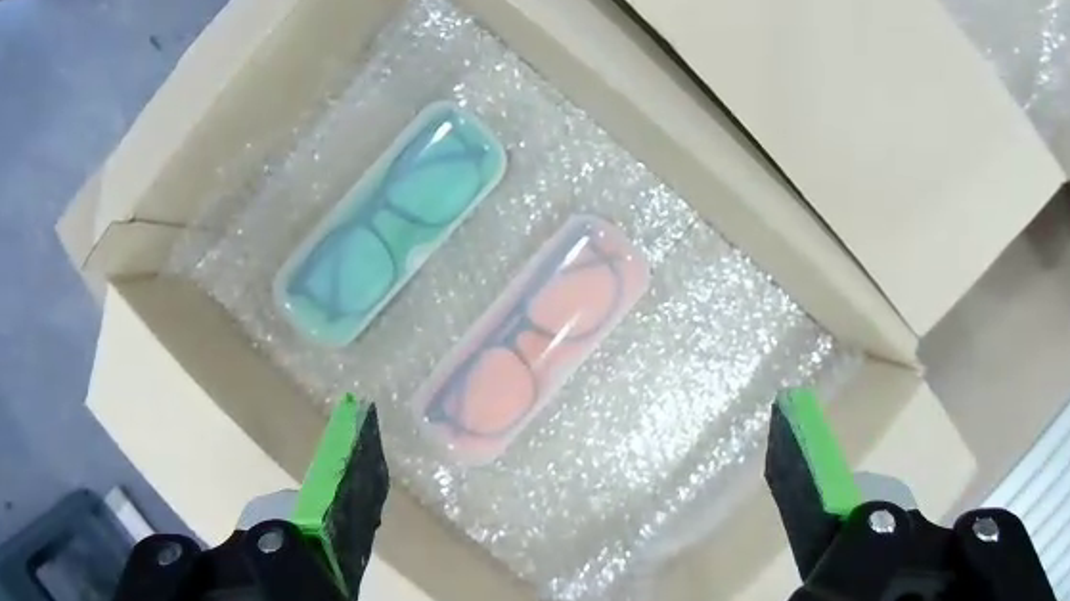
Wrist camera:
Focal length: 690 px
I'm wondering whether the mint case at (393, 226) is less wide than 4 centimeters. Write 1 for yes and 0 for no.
0

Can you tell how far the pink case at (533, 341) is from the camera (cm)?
41.4 centimeters

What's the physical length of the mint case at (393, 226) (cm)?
17.4 centimeters

